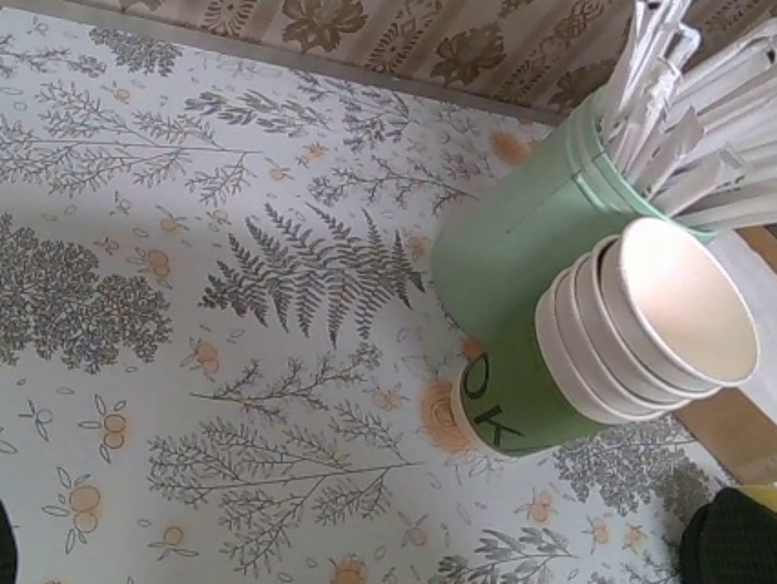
To line the gripper up with the straw holder at (529, 236), it needs to move 0.104m right.
The axial distance from the jaws to the straw holder at (529, 236) is 0.306m.
